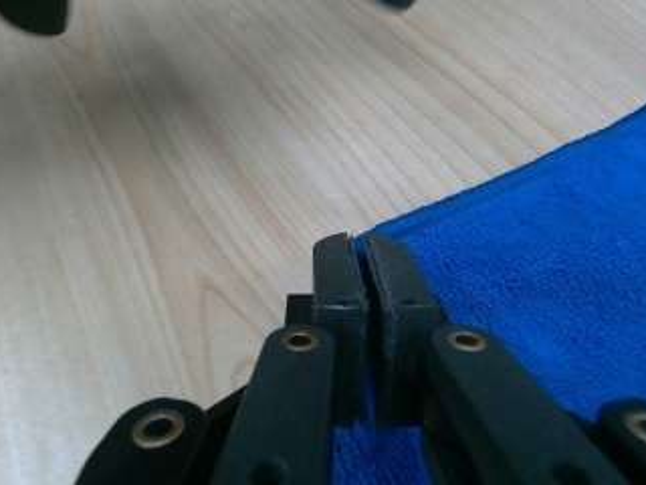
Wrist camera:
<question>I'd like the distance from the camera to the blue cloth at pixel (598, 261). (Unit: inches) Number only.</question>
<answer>4</answer>
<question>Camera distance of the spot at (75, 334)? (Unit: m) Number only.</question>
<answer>0.14</answer>
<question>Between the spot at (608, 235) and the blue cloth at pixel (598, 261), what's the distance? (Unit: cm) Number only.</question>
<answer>1</answer>
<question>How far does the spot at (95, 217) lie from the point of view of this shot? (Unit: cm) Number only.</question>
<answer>16</answer>
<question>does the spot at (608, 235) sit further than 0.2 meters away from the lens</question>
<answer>Nope</answer>
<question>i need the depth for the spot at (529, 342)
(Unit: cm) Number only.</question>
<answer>10</answer>
